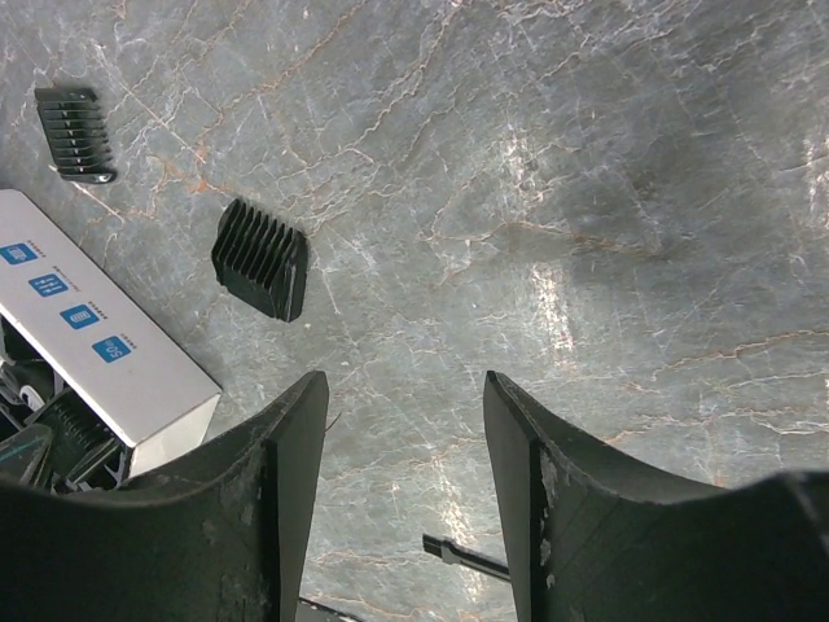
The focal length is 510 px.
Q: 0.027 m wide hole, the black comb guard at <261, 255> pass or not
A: No.
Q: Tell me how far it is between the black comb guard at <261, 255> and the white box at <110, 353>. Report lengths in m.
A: Close to 0.131 m.
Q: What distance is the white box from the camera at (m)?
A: That's 0.292 m.
